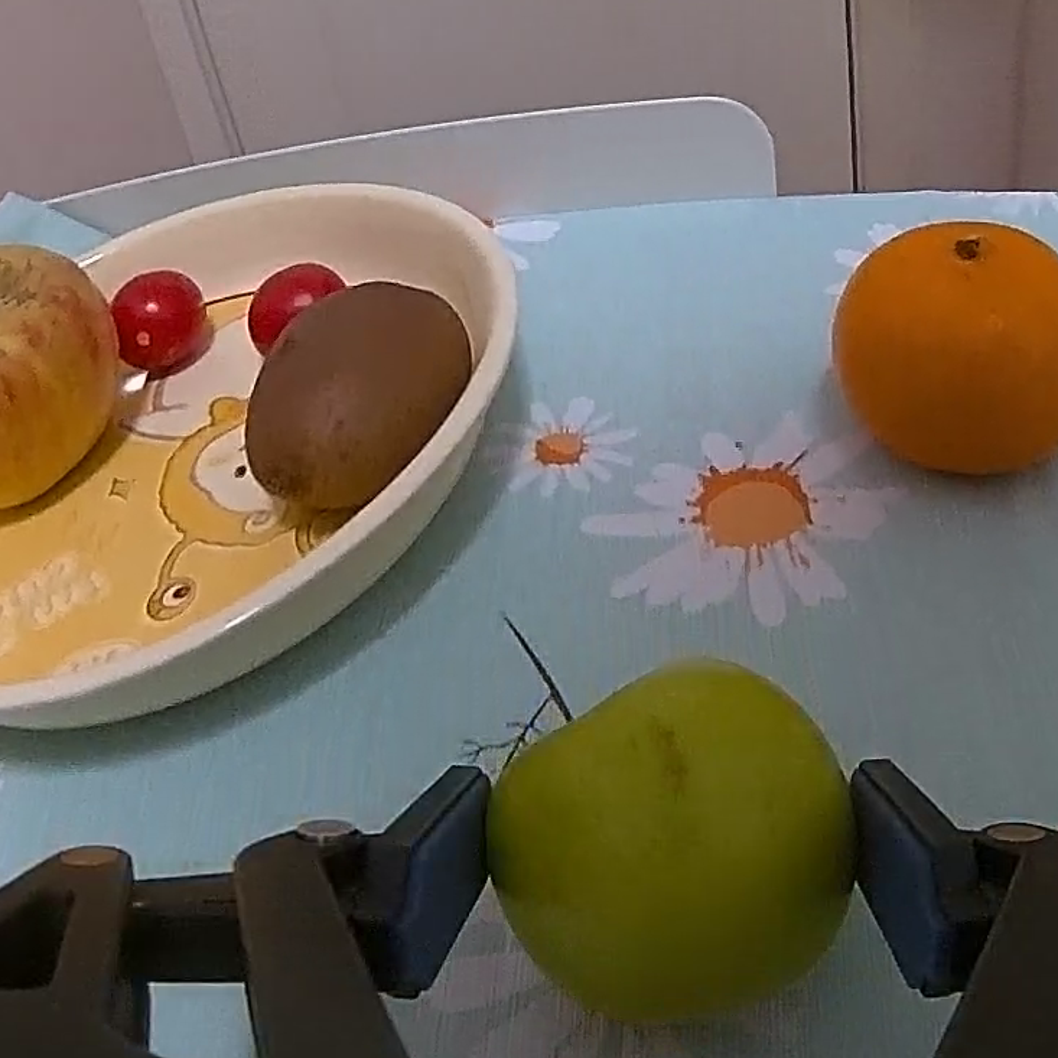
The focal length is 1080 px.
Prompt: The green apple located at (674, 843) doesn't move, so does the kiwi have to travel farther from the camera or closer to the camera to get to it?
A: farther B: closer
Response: B

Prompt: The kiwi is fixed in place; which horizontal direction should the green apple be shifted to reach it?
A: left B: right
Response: A

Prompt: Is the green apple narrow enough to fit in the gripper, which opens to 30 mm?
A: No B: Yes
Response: A

